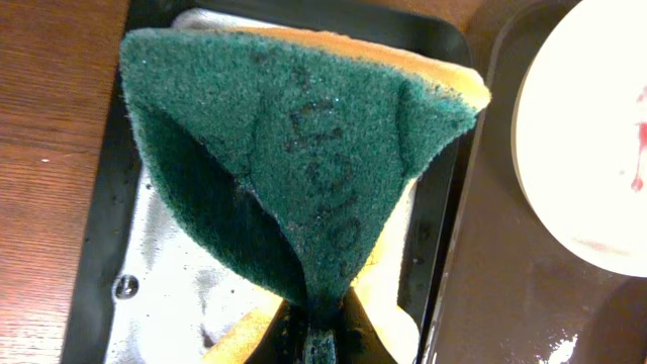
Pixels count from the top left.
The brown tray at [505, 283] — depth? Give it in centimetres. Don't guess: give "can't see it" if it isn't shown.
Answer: Around 22.3 cm.
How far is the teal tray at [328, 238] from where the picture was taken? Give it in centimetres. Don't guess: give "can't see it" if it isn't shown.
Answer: can't see it
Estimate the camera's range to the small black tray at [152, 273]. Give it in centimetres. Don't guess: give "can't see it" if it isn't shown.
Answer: Roughly 20.7 cm.
